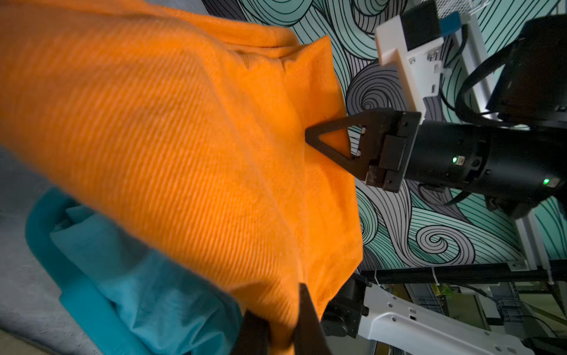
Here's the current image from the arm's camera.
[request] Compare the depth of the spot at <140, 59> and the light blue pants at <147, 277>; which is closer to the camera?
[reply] The spot at <140, 59>
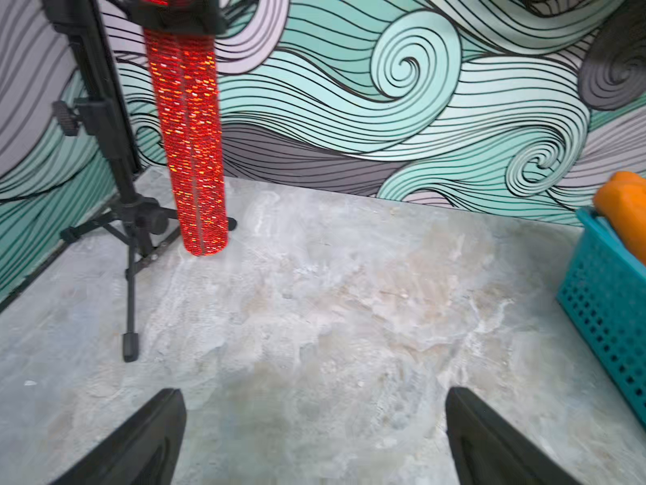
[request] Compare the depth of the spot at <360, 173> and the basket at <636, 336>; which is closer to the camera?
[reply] The basket at <636, 336>
